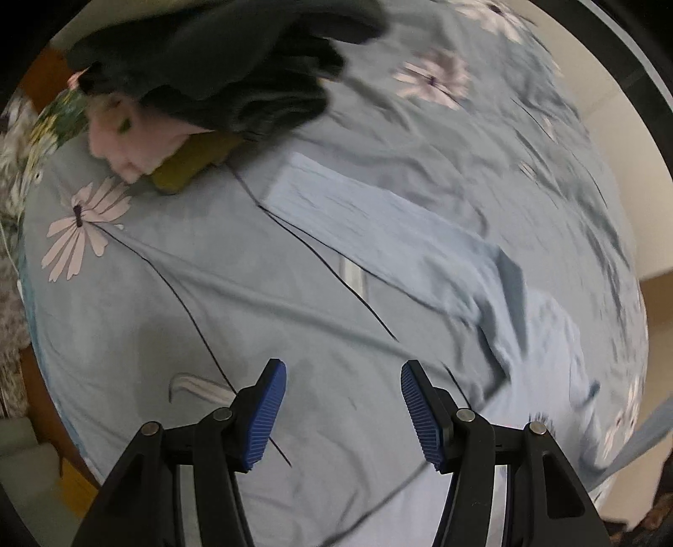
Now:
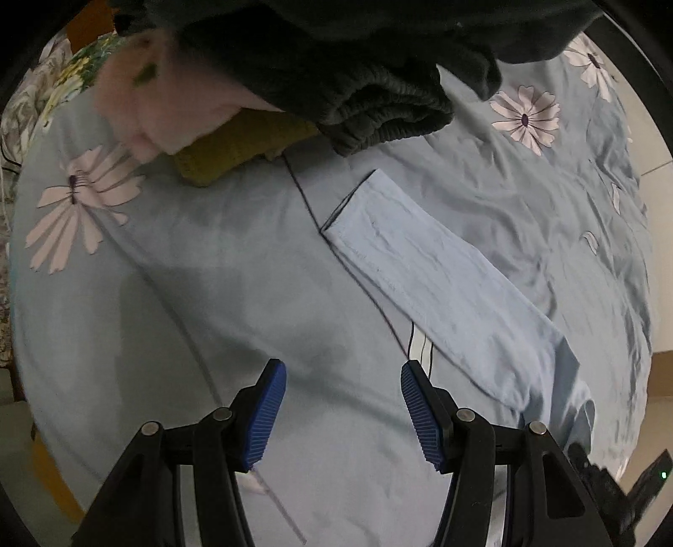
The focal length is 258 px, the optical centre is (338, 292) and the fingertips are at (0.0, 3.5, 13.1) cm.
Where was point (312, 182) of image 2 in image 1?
[248, 173]
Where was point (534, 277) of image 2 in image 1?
[457, 205]
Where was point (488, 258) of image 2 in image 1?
[404, 196]
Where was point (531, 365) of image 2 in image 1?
[469, 276]
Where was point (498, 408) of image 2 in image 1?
[448, 320]
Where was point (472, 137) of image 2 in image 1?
[375, 108]
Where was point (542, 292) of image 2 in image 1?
[470, 216]
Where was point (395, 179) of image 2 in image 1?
[310, 155]
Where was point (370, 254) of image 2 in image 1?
[297, 211]
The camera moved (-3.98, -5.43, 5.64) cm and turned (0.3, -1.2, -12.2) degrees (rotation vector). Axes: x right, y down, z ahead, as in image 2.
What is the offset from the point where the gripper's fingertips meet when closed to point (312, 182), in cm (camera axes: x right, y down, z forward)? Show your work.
In image 1: (248, 173)
Lens distortion: too large to triangulate
Depth by eye ≈ 17.6 cm
Right of the camera ≈ -1.9 cm
Down from the camera ≈ -8.0 cm
From the fingertips = (right, down, depth) - fingertips = (-1.9, -8.0, 17.6) - (0.0, 3.5, 13.1) = (-1.9, -11.5, 4.5) cm
Is that point where the fingertips would close? no
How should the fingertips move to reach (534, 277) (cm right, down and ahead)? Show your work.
In image 1: (457, 205)
Lens distortion: too large to triangulate
Depth by eye ≈ 21.0 cm
Right of the camera ≈ 20.4 cm
Down from the camera ≈ -1.5 cm
From the fingertips = (right, down, depth) - fingertips = (20.4, -1.5, 21.0) - (0.0, 3.5, 13.1) = (20.4, -5.0, 7.9) cm
Is that point where the fingertips would close? no
